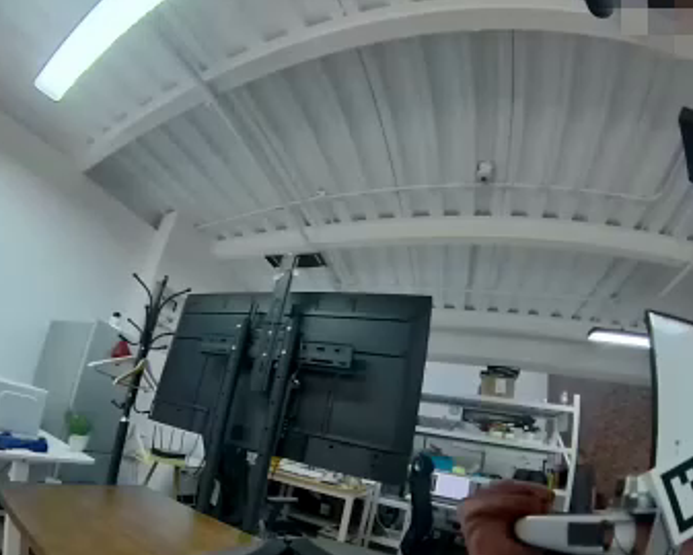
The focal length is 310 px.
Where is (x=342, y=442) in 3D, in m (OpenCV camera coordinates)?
(0.004, 0.528, 0.912)

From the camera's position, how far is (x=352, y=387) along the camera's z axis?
102.3 cm

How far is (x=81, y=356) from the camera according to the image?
53.47 inches

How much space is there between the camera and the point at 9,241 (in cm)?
141.0

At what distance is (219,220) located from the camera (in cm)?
288.3

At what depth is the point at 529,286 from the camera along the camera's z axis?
2960 millimetres

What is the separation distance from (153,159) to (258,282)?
1.785 metres

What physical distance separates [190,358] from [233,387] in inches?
15.56

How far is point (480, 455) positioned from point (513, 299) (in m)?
1.836

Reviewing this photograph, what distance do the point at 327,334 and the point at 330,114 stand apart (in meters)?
1.408

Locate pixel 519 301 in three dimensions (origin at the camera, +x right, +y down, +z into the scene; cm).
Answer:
(178.2, 16.0, 319.2)

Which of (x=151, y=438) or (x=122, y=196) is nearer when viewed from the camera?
(x=151, y=438)

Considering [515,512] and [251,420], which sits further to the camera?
[251,420]

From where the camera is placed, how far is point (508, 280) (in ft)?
9.730

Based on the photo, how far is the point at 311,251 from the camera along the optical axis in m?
2.775

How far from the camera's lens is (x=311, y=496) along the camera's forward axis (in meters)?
3.008

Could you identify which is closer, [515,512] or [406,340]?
[515,512]

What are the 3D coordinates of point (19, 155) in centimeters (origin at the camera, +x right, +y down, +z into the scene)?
(-217.9, -110.9, 154.2)

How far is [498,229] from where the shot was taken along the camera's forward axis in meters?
2.249

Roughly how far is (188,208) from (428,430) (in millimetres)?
3254

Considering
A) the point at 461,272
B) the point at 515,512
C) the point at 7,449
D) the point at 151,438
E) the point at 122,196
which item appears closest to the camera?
the point at 515,512

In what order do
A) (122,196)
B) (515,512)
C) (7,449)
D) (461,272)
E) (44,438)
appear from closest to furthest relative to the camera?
(515,512) → (7,449) → (44,438) → (122,196) → (461,272)

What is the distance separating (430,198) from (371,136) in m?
0.629
